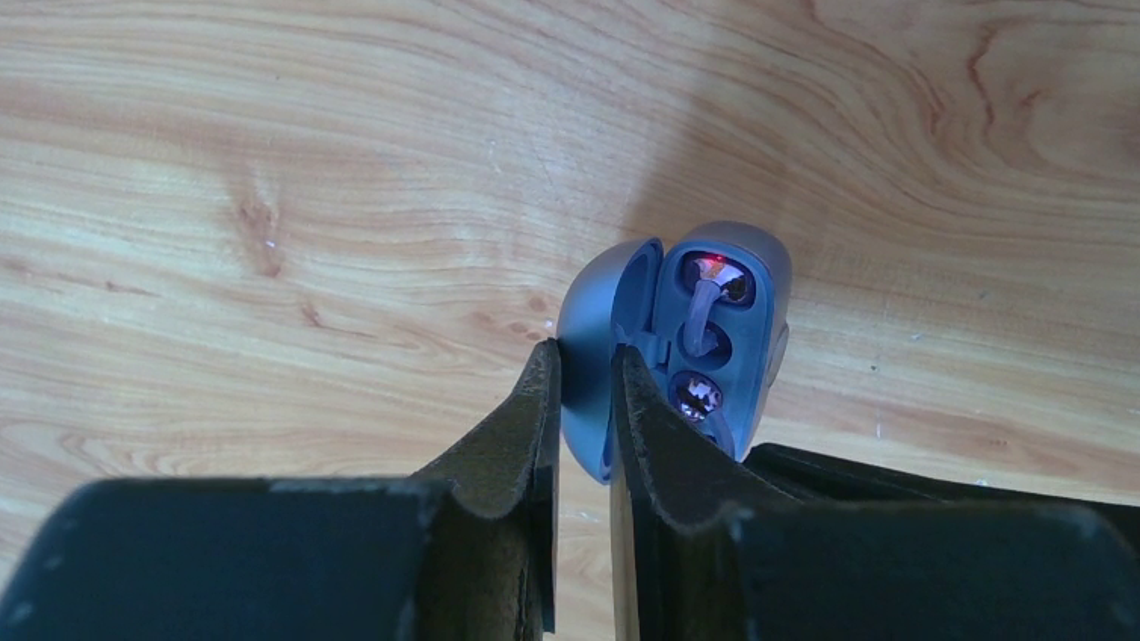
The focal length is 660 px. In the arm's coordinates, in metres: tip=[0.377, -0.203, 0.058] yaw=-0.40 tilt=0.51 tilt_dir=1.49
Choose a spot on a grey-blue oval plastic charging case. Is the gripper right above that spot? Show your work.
Grey-blue oval plastic charging case: at (625, 304)
Going straight down, the gripper lands at: (617, 283)
Gap right in the picture ≈ 0.008 m
Gap up in the picture ≈ 0.017 m, ignoring height (the point only appears below the landing spot because of the viewpoint)
Picture right, in the arm's axes = (cos(yaw), sin(yaw)) = (cos(-0.40), sin(-0.40)) = (0.921, -0.389)
Picture up, in the arm's axes = (-sin(yaw), cos(yaw)) = (0.389, 0.921)
Move = gap right * picture right + gap up * picture up = 0.008 * (0.921, -0.389) + 0.017 * (0.389, 0.921) = (0.014, 0.013) m
Target = tip + move = (0.377, -0.203) + (0.014, 0.013) = (0.391, -0.190) m
Distance to move = sqrt(0.014^2 + 0.013^2) = 0.019 m
Lined up (within 0.02 m)? 0.019 < 0.02, so yes
